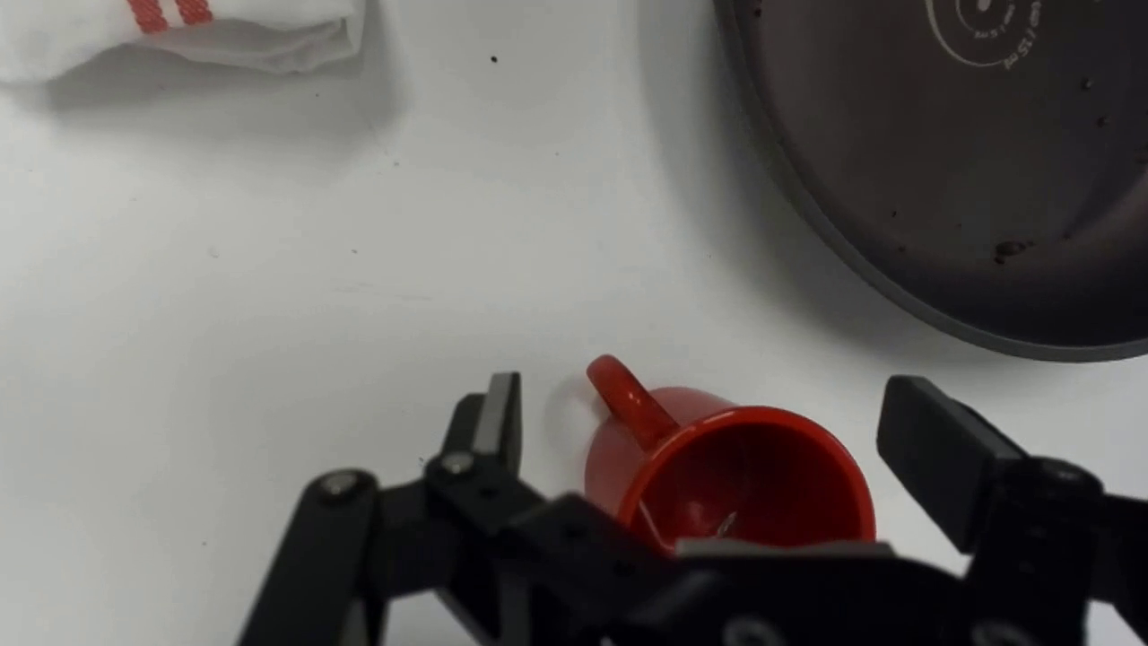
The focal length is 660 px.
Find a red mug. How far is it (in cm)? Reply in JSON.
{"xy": [707, 467], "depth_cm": 28.7}
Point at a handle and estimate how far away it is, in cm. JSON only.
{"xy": [623, 393], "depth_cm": 22.2}
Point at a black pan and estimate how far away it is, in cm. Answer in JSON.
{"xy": [951, 110], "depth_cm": 30.2}
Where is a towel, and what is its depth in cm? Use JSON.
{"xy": [281, 37], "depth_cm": 23.2}
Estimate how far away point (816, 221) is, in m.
0.235
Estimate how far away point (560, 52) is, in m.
0.275
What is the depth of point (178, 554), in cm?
26.1
